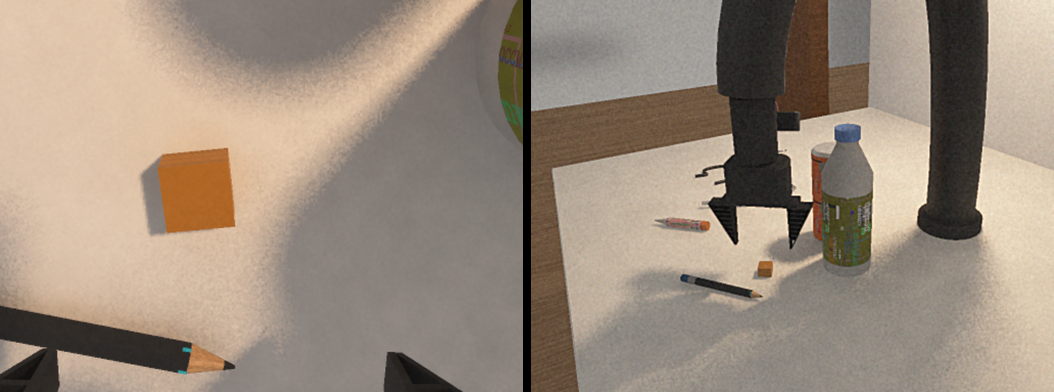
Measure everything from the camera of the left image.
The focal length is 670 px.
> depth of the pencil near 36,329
176 millimetres
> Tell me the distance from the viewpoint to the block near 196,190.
162 millimetres
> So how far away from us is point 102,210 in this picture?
176 millimetres
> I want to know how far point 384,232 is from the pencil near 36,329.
98 millimetres
